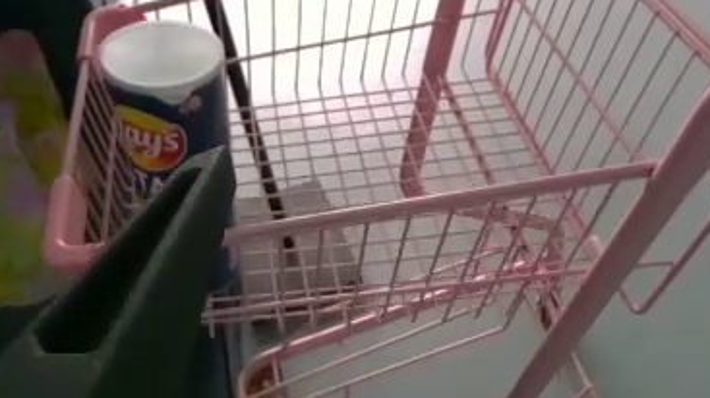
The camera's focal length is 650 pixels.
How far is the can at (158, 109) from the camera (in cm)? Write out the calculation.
True size ~ 6.4 cm
Endpoints: (118, 120), (225, 92)
Apparent size = sqrt((225 - 118)**2 + (120 - 92)**2) = 111 px
Distance from the camera = focal length * true size / apparent size = 650 * 6.4 / 111 = 37.5 cm
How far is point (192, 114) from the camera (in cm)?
38.8
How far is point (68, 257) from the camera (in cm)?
38.9
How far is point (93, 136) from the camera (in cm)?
50.5
